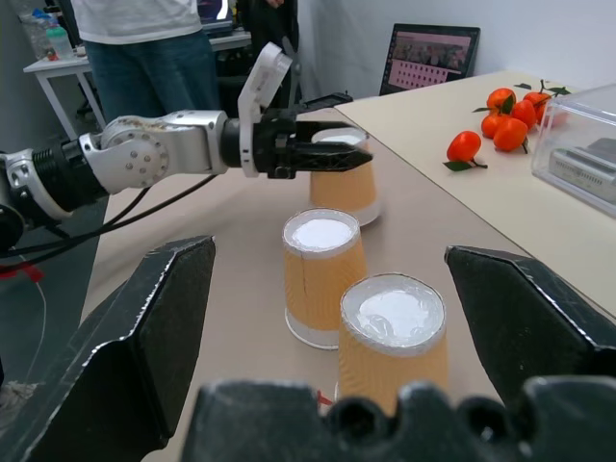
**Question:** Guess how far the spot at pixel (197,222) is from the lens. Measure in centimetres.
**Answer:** 43.6 centimetres from the camera.

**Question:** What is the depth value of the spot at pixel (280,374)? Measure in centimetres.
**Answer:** It's roughly 26.4 centimetres from the lens.

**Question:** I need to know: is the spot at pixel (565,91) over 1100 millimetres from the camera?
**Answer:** no

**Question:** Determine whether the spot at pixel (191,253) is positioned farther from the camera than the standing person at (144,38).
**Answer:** no

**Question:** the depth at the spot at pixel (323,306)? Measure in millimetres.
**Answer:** Looks like 261 millimetres.

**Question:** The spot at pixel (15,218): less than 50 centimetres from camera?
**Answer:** yes

